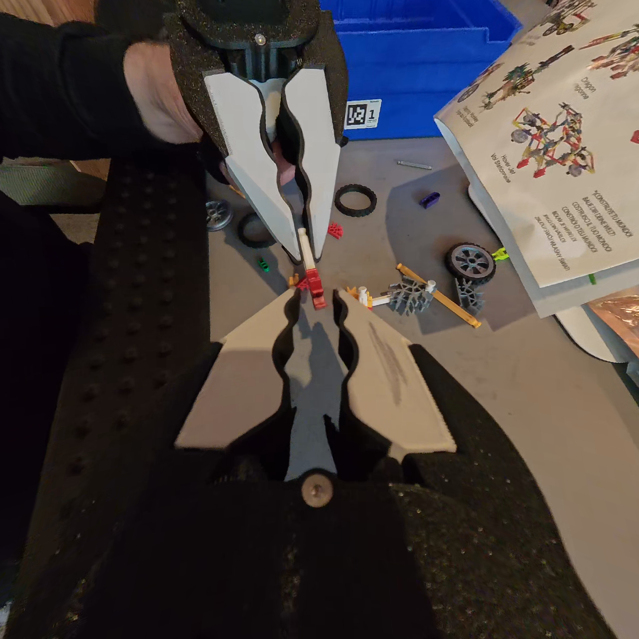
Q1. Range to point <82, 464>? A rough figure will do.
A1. Somewhere near 0.16m.

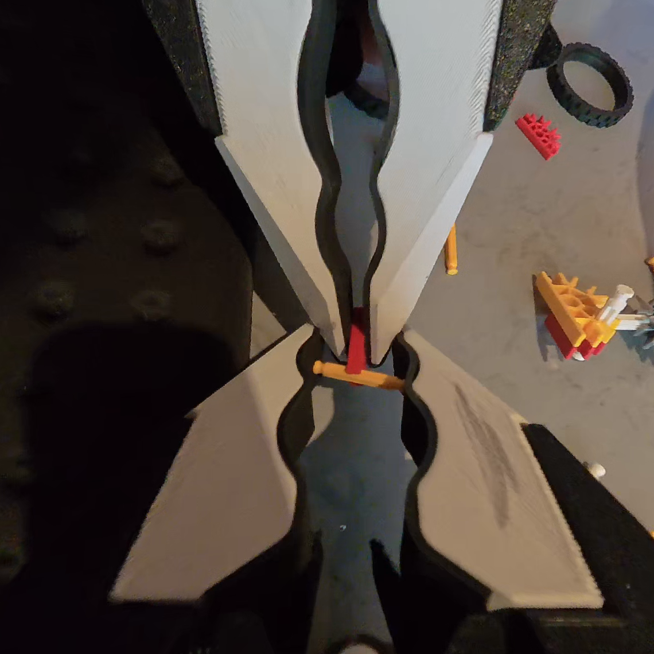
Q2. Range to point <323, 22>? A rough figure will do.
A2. Somewhere near 0.11m.

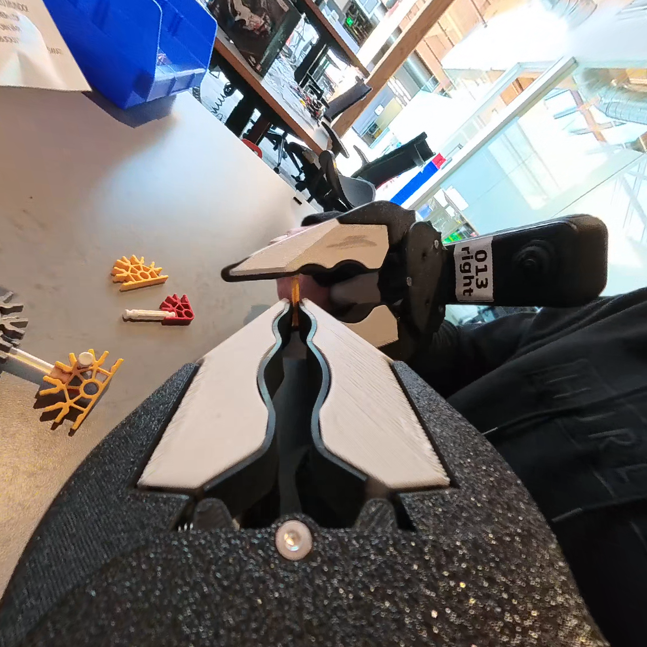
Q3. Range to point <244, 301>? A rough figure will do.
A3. Somewhere near 0.30m.

